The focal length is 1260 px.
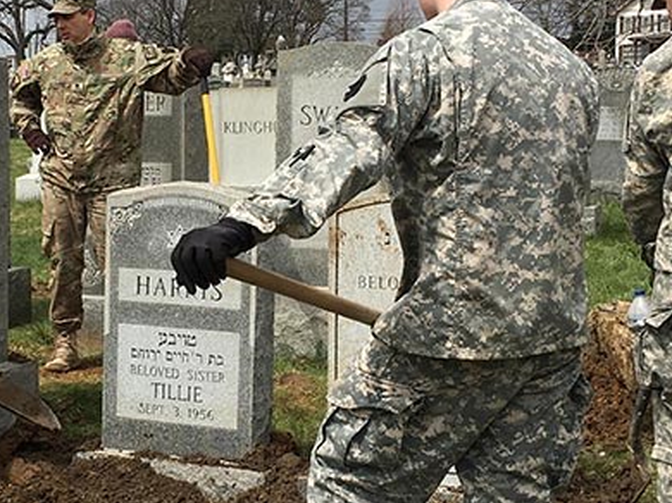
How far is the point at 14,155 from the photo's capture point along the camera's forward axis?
25.9 metres

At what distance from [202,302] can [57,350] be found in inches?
98.5

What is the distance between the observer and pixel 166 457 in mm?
5534

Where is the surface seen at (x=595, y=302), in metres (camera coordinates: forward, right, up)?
(9.60, 1.91, -0.37)

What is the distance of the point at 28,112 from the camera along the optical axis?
26.1 ft

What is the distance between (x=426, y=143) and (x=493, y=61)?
24cm

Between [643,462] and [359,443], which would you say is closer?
[359,443]

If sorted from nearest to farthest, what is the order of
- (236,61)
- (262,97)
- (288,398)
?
(288,398)
(262,97)
(236,61)

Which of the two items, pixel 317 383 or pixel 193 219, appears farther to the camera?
pixel 317 383

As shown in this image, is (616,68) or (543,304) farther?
(616,68)

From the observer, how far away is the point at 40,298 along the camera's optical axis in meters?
9.82

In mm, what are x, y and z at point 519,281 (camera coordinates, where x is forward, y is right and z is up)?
(2953, 418, -68)

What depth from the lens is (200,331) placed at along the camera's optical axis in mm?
5557

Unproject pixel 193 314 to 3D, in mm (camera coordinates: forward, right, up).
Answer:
(5576, -635, -280)

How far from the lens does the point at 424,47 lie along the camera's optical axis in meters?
2.90

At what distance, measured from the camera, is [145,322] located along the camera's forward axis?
18.5ft

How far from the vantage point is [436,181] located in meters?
2.96

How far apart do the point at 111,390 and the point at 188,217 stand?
2.85ft

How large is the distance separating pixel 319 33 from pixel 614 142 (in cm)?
4398

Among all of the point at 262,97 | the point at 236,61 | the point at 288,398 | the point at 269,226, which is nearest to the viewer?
the point at 269,226

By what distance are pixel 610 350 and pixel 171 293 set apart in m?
2.61

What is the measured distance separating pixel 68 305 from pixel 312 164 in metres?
5.41

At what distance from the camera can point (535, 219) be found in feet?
9.78
